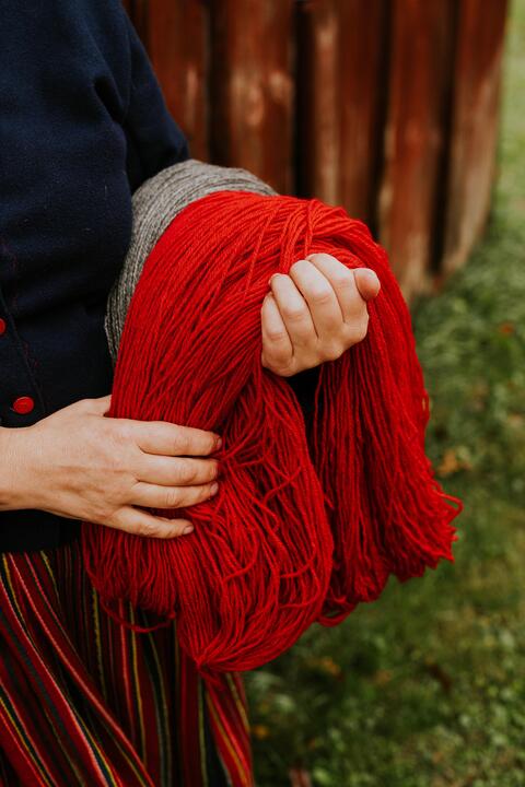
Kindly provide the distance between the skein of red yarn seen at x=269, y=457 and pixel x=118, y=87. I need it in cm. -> Approximately 35.6 cm.
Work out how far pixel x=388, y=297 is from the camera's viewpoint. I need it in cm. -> Approximately 111.0 cm.
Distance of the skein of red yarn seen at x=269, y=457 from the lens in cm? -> Approximately 108.6 cm.
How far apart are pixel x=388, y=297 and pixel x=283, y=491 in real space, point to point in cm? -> Approximately 19.1 cm.
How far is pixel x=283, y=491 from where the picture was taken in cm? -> Approximately 109.5 cm.
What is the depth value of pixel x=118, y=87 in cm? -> Approximately 113.6 cm.
